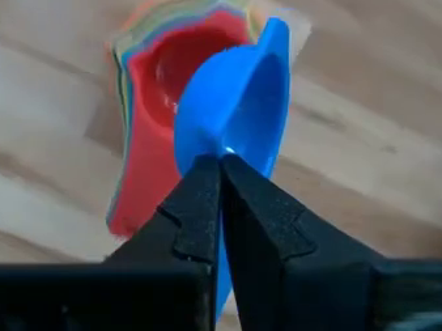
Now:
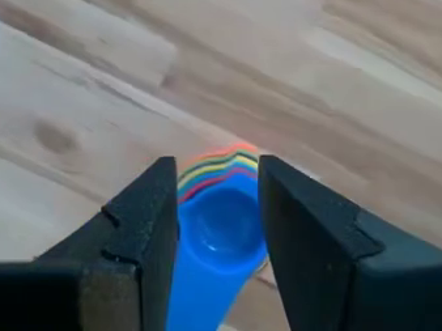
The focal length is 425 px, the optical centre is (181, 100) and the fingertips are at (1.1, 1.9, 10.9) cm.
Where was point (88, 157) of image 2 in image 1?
out of view
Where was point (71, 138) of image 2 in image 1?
out of view
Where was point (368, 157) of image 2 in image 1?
out of view
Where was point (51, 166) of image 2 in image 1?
out of view
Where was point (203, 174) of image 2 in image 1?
[174, 19]
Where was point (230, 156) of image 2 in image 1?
out of view
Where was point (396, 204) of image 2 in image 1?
[387, 50]
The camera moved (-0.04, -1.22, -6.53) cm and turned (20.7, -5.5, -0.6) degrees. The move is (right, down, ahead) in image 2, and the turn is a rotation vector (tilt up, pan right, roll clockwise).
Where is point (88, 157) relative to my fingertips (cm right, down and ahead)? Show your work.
In image 1: out of view, so can't triangulate
Estimated depth ≈ 33.6 cm
Right of the camera = (x - centre x) · depth / focal length = (88 - 181) · 33.6 / 425 = -7.4 cm
Down from the camera = (y - centre y) · depth / focal length = (157 - 100) · 33.6 / 425 = 4.5 cm
Offset = (right, down, depth) - fingertips = (-7.4, 4.5, 33.6) - (1.1, 1.9, 10.9) = (-8.5, 2.6, 22.7) cm
Between the fingers? no
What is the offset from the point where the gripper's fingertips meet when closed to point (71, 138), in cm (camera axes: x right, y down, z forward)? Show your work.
In image 1: out of view, so can't triangulate
Estimated depth ≈ 33.7 cm
Right of the camera = (x - centre x) · depth / focal length = (71 - 181) · 33.7 / 425 = -8.7 cm
Down from the camera = (y - centre y) · depth / focal length = (138 - 100) · 33.7 / 425 = 3.0 cm
Offset = (right, down, depth) - fingertips = (-8.7, 3.0, 33.7) - (1.1, 1.9, 10.9) = (-9.8, 1.1, 22.8) cm
Between the fingers? no
